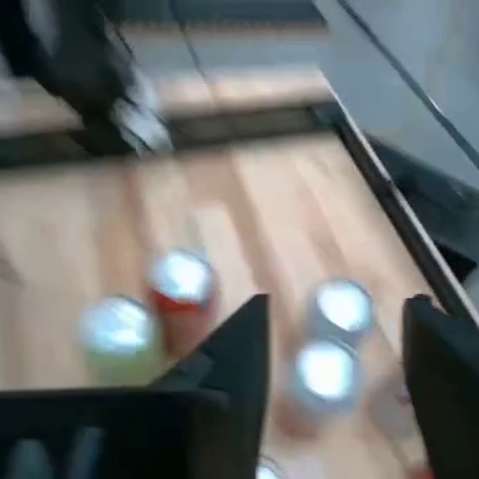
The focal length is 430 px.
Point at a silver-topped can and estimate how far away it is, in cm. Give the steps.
Position in the image: (325, 370)
Edge pixels: (288, 382), (358, 394)
Apparent size = √((358 − 288)² + (394 − 382)²) = 71 px
True size ≈ 6.0 cm
Distance = focal length × true size / apparent size = 430 × 6.0 / 71 = 36.3 cm
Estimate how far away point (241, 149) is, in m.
0.649
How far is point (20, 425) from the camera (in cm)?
3.3
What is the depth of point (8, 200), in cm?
51.8
